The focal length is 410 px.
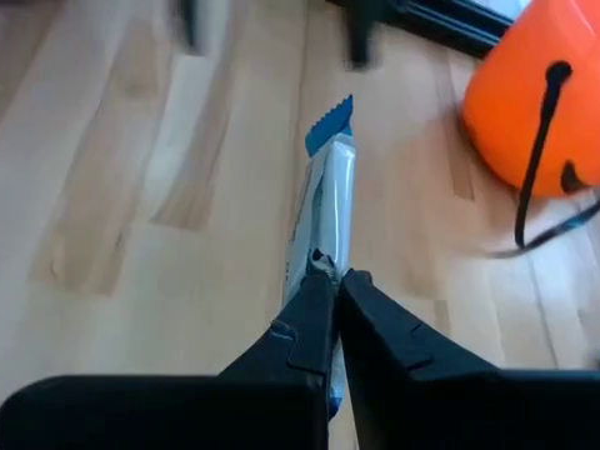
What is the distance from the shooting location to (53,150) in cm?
24.4

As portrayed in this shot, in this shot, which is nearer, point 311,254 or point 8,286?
point 311,254

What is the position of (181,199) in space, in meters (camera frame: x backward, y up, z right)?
(-0.259, 0.016, -0.075)

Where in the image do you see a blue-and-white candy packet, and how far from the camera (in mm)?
(330, 188), 113 mm

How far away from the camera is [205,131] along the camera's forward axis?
28.9cm

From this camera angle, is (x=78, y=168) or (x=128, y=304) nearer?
(x=128, y=304)

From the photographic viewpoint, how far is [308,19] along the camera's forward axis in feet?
1.266

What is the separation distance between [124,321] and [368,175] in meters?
0.202

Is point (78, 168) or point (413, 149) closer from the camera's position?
point (78, 168)

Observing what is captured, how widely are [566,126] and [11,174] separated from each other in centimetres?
36.3

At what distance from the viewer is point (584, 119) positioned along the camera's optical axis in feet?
0.911

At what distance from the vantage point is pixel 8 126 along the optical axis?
242 mm

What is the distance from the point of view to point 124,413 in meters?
0.034

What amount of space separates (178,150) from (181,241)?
0.067 m

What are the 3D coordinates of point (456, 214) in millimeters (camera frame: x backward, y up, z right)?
(-337, 9, 131)

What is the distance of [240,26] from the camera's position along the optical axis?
0.350m

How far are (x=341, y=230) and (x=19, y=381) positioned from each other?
17.9 cm

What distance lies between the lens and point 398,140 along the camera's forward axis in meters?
0.353
